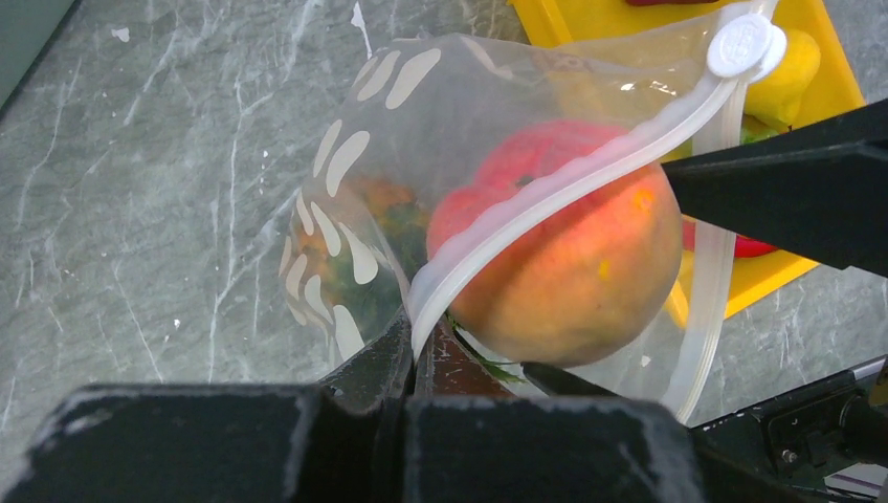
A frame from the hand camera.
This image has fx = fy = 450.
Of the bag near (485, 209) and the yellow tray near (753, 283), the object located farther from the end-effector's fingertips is the yellow tray.
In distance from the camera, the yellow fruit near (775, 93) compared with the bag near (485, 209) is farther.
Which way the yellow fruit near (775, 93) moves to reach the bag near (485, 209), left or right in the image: left.
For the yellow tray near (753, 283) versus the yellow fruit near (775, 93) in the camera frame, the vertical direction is down.
